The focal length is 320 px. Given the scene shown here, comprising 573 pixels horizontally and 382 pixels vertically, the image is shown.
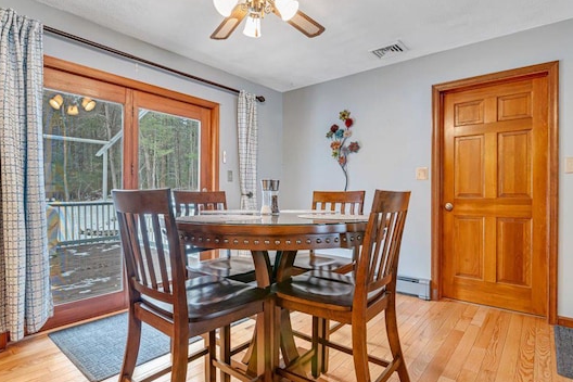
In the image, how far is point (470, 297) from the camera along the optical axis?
3014mm

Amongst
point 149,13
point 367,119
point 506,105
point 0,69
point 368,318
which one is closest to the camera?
point 368,318

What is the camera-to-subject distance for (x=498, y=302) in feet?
9.47

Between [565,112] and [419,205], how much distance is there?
1.29 meters

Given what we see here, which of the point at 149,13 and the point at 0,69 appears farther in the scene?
the point at 149,13

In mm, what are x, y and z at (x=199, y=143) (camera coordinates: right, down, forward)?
(-920, -492, 3363)

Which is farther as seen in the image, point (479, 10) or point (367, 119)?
point (367, 119)

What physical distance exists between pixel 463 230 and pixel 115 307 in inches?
125

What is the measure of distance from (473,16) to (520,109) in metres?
0.88

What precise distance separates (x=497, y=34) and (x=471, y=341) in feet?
8.01

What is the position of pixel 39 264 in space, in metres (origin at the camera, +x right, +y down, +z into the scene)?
(-1.60, 0.47, 2.02)

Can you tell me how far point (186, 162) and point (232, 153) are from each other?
56 centimetres

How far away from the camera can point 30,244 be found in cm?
199

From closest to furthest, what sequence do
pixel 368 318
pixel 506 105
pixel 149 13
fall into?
pixel 368 318, pixel 149 13, pixel 506 105

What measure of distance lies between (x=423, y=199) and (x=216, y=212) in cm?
212

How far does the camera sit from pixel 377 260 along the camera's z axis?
1.33 meters

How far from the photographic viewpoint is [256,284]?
1694 mm

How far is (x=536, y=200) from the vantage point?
2719 millimetres

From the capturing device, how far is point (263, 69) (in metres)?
3.52

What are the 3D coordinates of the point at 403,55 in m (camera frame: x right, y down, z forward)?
(1.12, -1.30, 3.20)

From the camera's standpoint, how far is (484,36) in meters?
2.84

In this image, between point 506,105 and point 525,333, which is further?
point 506,105

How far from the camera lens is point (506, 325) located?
8.32 ft
